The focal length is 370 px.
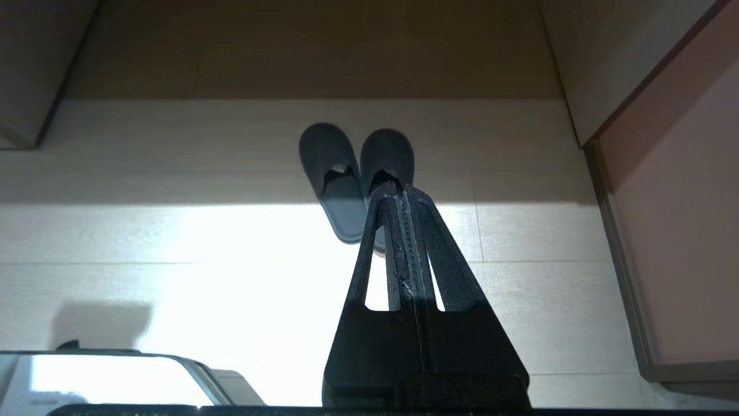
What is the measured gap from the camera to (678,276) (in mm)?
573

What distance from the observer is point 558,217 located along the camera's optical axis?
2.422ft

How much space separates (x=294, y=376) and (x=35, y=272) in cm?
52.6

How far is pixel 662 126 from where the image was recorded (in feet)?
1.96

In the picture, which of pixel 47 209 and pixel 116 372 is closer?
pixel 116 372

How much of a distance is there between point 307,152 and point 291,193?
0.306 ft

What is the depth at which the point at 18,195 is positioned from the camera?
74.9 cm

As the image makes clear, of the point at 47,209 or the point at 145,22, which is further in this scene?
the point at 145,22

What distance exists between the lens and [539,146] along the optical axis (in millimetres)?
805

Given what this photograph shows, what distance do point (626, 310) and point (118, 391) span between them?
30.63 inches

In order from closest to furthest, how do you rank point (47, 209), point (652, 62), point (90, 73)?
1. point (652, 62)
2. point (47, 209)
3. point (90, 73)

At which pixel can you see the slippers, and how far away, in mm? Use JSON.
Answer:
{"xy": [340, 174], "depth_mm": 740}

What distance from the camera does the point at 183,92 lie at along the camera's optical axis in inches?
33.81

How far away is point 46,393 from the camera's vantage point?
1.265 feet

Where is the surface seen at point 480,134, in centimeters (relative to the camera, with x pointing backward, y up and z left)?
(-81.7, 16.1, -23.8)

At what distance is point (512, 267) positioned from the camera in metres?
0.70

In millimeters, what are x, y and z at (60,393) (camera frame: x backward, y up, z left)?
(-385, -195, 326)

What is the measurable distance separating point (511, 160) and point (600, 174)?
6.74 inches
